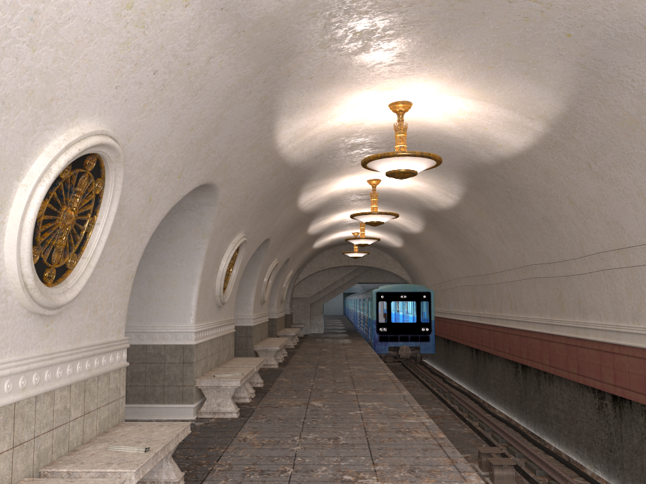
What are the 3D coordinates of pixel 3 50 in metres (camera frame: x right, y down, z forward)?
(-1.41, -0.84, 2.65)

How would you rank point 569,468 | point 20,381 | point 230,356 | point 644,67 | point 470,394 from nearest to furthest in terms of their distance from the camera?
point 20,381, point 644,67, point 569,468, point 230,356, point 470,394

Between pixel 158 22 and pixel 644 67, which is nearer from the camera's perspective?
pixel 158 22

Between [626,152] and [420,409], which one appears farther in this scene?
[420,409]

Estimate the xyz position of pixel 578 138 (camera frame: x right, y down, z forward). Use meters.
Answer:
(2.85, -1.15, 6.79)

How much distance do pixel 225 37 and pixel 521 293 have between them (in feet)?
29.9

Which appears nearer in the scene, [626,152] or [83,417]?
[83,417]

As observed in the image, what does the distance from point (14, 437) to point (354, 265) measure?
23412mm

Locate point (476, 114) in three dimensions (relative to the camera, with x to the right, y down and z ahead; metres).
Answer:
(1.92, -1.60, 7.62)

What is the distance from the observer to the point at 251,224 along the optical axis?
10.1m

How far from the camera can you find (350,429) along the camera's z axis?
733 centimetres

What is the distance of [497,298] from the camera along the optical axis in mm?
13612

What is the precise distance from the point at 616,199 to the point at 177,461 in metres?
5.61

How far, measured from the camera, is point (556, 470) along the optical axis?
8.47 meters

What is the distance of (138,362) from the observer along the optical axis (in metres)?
8.04

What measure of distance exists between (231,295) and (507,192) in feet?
16.5

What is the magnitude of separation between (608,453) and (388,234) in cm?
1300

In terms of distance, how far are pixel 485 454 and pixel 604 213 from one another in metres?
4.34

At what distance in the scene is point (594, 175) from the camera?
7.15 meters

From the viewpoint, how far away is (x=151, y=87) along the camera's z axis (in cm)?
408

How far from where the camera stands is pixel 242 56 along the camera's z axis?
15.7ft

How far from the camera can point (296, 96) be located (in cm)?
636

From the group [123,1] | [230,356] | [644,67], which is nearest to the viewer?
[123,1]
